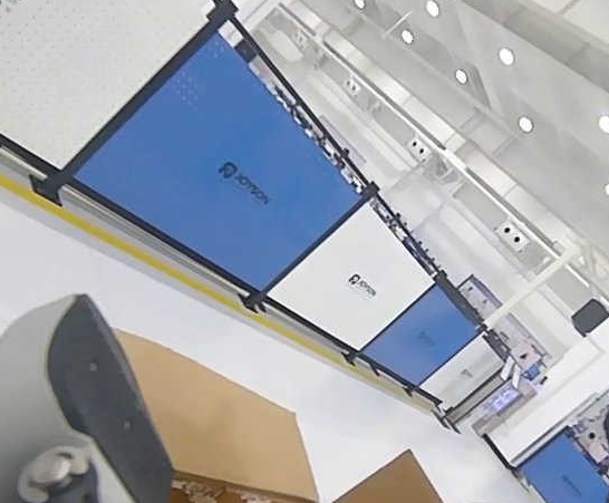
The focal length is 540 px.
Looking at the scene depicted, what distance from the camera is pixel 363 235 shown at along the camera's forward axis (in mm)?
3621

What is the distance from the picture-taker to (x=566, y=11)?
553.9 centimetres

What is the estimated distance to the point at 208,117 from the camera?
2646mm

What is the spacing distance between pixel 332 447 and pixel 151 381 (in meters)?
2.717

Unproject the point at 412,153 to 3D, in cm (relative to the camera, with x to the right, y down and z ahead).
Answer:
(146.9, -133.5, 729.3)

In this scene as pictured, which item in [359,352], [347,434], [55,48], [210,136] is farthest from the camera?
[359,352]

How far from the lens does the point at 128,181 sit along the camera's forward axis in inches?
105.97

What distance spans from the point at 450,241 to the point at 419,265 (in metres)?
3.252

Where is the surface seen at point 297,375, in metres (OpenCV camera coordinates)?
(-0.044, 0.787, 3.370)

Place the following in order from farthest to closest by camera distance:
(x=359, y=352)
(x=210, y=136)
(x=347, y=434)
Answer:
(x=359, y=352) > (x=347, y=434) > (x=210, y=136)

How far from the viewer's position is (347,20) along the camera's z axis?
26.616 ft

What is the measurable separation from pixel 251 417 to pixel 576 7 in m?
6.396

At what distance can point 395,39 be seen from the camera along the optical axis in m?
7.924

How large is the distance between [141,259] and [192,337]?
48.7cm

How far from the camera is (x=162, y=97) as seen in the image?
250.3 centimetres

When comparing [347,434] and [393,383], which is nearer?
[347,434]

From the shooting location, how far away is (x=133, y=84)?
2.423 metres

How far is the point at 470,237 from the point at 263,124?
497.6 centimetres

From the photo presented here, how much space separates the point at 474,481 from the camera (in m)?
4.708

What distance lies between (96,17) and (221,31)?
49.4cm

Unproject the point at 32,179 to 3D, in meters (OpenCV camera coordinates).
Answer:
(-1.190, -0.315, 2.513)

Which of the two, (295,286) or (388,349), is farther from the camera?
(388,349)

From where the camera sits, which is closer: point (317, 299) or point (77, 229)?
point (77, 229)
